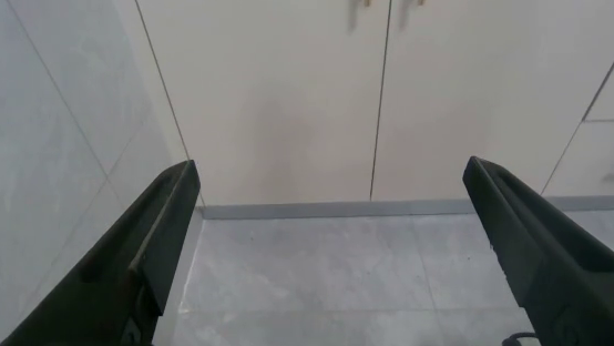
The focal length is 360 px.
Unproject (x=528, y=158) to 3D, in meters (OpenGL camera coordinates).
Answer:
(0.477, 0.032, -0.776)

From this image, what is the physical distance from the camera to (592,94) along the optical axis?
679 mm

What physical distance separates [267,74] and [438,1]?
29.7 centimetres

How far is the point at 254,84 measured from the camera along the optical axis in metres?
0.646

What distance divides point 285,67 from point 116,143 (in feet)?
0.975

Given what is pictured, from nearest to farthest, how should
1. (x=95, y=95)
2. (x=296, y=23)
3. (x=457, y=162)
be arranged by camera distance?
1. (x=95, y=95)
2. (x=296, y=23)
3. (x=457, y=162)

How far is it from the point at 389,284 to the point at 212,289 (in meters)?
0.396

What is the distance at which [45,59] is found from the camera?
16.05 inches

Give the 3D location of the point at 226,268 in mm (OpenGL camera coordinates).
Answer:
(-188, -222, -831)

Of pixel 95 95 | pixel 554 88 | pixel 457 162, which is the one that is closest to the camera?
pixel 95 95

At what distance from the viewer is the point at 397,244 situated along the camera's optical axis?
0.880 m

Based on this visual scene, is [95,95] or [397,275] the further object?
[397,275]

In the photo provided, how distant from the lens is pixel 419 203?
0.872 meters

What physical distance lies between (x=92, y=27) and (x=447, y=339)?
808mm

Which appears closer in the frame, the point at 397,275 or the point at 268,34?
the point at 268,34

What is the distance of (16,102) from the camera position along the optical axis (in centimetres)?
36.6

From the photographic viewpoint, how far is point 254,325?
29.02 inches

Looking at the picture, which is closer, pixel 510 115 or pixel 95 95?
pixel 95 95

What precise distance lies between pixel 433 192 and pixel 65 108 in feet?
2.365

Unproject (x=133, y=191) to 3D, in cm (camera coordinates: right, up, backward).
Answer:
(-28.7, -3.0, -59.2)

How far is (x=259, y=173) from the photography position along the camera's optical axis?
2.566 feet

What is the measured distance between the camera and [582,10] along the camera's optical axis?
58.0 centimetres

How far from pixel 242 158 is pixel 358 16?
354 mm
